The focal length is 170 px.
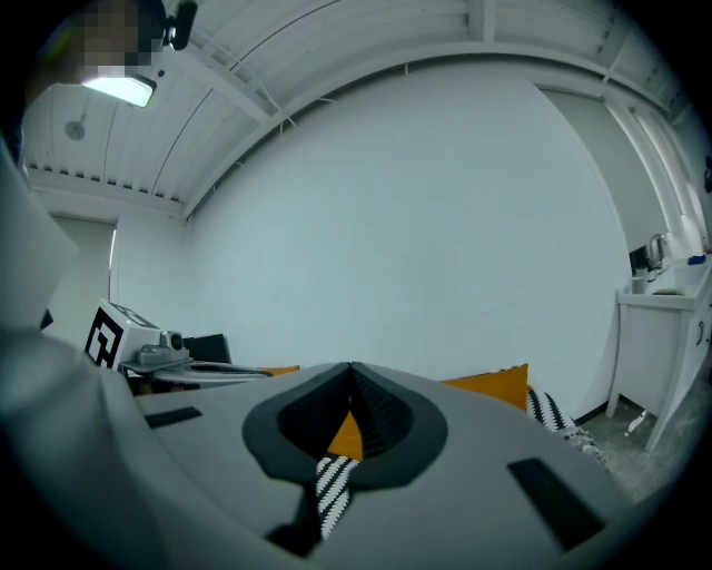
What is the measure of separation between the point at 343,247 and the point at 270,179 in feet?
3.07

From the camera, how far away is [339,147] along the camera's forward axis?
3.083 feet

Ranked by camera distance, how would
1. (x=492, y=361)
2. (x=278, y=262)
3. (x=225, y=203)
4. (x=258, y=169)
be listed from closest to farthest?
1. (x=492, y=361)
2. (x=278, y=262)
3. (x=258, y=169)
4. (x=225, y=203)

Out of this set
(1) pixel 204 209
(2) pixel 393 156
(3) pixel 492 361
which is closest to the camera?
(3) pixel 492 361

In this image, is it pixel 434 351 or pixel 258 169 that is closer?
pixel 434 351

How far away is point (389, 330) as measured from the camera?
801 mm

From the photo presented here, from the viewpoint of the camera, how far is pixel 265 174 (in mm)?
1203

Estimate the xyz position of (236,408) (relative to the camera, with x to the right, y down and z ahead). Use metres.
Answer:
(-0.043, 0.046, 0.045)

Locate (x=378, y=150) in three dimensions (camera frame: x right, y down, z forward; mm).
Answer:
(149, -777, 840)

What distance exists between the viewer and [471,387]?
52.1cm

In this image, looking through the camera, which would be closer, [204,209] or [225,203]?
[225,203]

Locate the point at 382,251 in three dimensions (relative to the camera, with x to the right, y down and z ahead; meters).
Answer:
(0.143, -0.155, 0.827)

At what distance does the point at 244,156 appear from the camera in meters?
1.35

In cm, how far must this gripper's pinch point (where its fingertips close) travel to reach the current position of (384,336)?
75.6

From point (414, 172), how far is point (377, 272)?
22.58 inches

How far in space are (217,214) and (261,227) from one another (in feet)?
3.12

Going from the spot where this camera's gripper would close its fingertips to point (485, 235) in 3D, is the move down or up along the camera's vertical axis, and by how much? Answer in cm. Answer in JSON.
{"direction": "up", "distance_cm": 26.7}

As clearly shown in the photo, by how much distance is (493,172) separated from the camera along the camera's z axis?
24.01 inches

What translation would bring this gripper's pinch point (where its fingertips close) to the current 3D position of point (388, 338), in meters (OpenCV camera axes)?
(0.182, 0.232, 0.694)

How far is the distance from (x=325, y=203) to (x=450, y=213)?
700mm

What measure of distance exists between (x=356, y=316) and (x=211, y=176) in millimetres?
2203

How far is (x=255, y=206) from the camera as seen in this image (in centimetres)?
122.0

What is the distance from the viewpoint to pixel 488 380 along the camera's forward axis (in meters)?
0.51

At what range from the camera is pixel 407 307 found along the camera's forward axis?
773 millimetres

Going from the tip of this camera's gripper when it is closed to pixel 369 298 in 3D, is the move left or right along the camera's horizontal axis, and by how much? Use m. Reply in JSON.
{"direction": "right", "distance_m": 0.089}

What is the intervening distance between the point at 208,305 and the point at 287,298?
4.117ft

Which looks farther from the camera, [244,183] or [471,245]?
[244,183]
